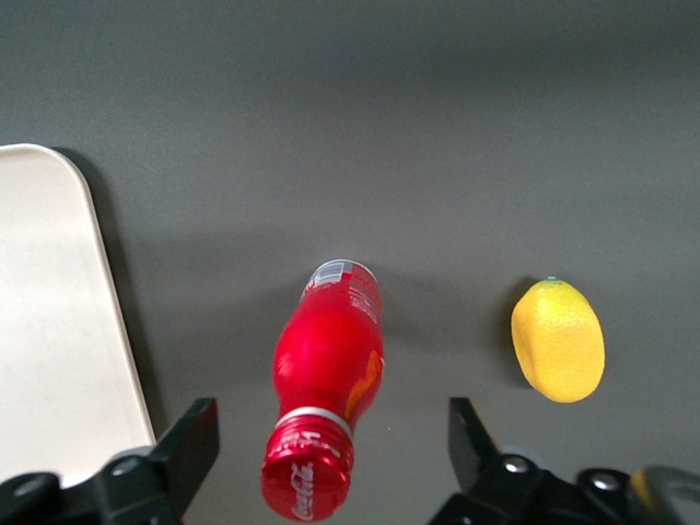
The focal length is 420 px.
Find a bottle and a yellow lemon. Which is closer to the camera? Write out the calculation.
Bottle: pixel (329, 373), depth ≈ 15.6 cm
Yellow lemon: pixel (557, 338), depth ≈ 26.0 cm
Comparison: 15.6 < 26.0
Answer: bottle
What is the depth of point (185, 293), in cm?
29.5
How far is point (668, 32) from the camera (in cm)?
26.0
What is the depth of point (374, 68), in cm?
26.5
